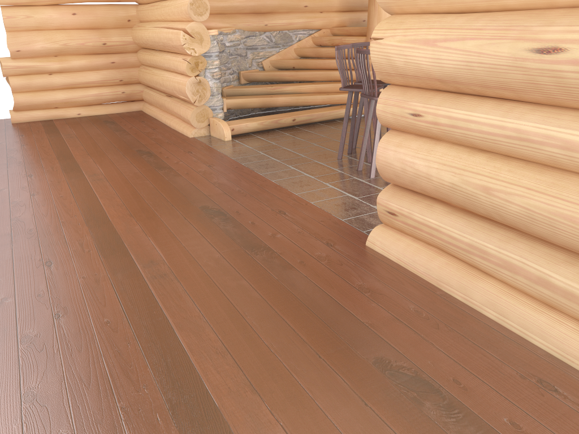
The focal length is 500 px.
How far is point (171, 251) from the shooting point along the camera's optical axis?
3810 millimetres

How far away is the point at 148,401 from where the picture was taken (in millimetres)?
2307

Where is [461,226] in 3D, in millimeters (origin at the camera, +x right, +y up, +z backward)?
(1050, -57, -3069)

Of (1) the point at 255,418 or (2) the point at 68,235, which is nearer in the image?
(1) the point at 255,418

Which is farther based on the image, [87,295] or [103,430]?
[87,295]

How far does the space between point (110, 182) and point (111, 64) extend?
4919mm

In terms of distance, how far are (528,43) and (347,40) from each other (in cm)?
691

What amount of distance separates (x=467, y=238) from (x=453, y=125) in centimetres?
68

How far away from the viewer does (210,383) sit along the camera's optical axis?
2.41 m

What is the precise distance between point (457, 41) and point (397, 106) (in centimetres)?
65

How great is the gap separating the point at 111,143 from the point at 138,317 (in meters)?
4.95

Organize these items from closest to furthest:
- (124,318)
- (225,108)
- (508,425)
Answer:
1. (508,425)
2. (124,318)
3. (225,108)

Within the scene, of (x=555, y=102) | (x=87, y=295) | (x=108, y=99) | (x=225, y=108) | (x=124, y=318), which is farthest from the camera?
(x=108, y=99)

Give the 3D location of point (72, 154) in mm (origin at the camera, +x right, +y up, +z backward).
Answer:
(-2928, 844, -6772)

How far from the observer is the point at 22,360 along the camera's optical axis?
262cm

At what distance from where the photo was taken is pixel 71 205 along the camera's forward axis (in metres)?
4.86

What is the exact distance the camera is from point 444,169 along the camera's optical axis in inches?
120

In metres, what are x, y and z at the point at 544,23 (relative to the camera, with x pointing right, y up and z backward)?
(1.20, 0.91, -2.35)

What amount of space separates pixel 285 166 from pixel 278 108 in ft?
12.9

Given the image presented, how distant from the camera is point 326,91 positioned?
28.5ft

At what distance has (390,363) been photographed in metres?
2.51

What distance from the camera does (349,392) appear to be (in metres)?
2.33

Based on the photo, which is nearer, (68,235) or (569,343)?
(569,343)
